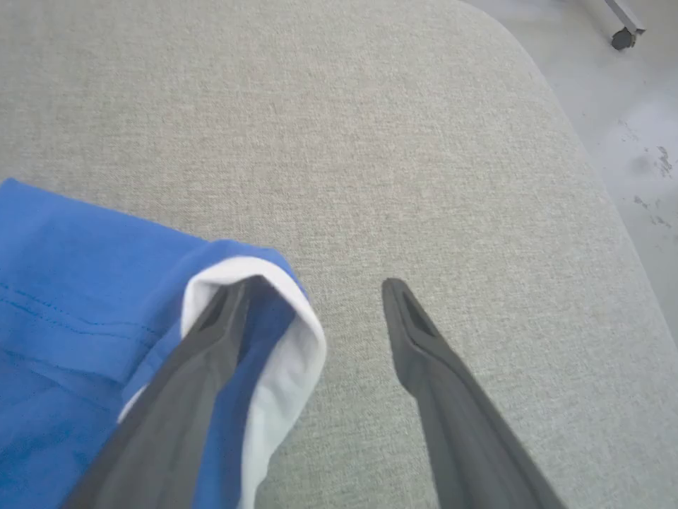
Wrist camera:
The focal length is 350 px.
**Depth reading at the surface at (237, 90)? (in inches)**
Roughly 7.6 in

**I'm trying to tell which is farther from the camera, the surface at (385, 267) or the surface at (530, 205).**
The surface at (530, 205)

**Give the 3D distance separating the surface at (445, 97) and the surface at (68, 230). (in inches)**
Roughly 9.2 in

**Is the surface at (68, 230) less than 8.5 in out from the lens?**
Yes

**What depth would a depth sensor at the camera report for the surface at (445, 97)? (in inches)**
Roughly 9.5 in

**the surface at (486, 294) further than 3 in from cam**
Yes

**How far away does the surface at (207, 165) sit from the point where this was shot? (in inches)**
Roughly 6.6 in

